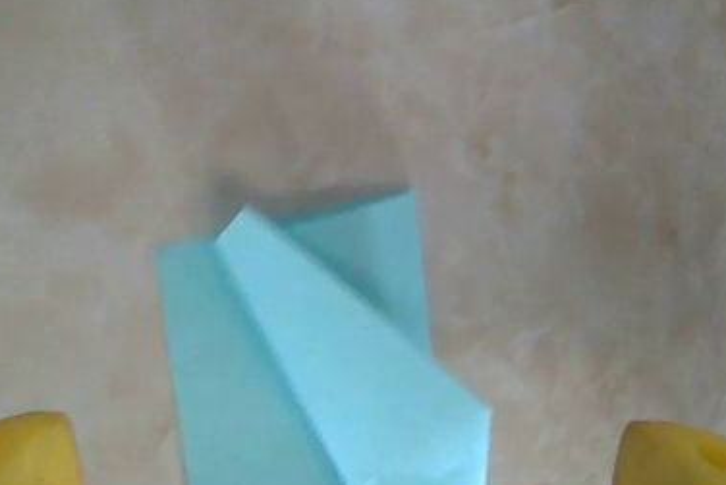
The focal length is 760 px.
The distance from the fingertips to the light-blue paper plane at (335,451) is 0.151 m.
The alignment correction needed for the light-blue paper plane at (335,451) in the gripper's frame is 0.003 m to the left and 0.108 m down.
